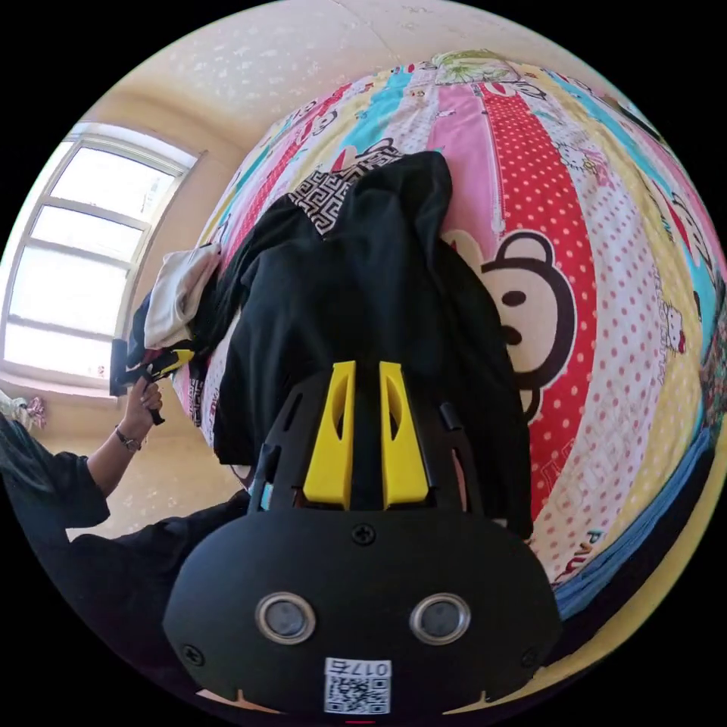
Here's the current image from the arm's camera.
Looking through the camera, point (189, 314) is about 16.9 inches away.
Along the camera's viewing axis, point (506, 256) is 6.7 inches out.
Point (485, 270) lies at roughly 7.2 inches from the camera.
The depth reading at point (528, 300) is 6.3 inches.
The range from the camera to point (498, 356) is 6.5 inches.
